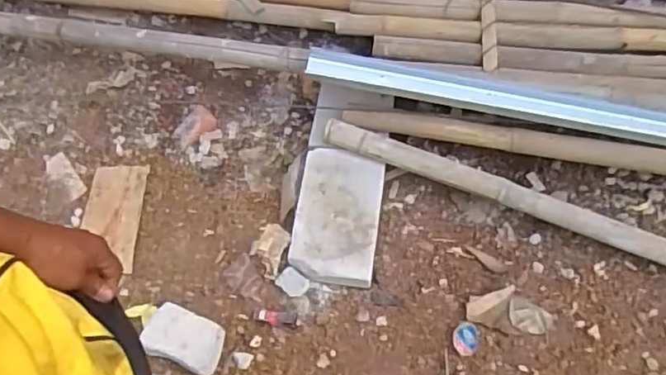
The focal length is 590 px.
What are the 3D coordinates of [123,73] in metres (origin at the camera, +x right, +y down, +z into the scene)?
(-0.585, -0.318, 1.647)

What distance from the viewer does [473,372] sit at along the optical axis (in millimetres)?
1298

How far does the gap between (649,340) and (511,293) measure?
31.8 centimetres

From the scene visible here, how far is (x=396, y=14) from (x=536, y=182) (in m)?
0.56

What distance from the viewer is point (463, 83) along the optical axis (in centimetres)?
137.6

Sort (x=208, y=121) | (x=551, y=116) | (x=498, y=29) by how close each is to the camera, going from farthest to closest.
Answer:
(x=208, y=121), (x=498, y=29), (x=551, y=116)

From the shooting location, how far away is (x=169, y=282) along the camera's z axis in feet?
4.62

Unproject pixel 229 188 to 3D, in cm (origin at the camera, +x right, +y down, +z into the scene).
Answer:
(-26.2, 0.3, 150.4)

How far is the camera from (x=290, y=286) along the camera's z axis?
1383mm

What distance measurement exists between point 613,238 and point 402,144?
20.49 inches

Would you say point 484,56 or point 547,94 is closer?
point 547,94

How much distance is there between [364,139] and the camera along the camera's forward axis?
4.671 ft

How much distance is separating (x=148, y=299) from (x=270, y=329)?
303mm

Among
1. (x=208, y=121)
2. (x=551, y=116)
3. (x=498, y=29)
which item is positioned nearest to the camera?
(x=551, y=116)

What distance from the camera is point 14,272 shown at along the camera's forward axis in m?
0.43

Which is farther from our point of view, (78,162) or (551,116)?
(78,162)

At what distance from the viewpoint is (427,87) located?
4.426ft

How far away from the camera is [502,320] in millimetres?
1331

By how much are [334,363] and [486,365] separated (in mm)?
336

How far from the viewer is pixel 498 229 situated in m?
1.42

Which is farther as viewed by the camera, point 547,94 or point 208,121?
point 208,121

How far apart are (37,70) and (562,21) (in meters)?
1.46

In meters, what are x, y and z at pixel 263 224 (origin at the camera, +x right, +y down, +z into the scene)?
(-0.171, 0.091, 1.466)
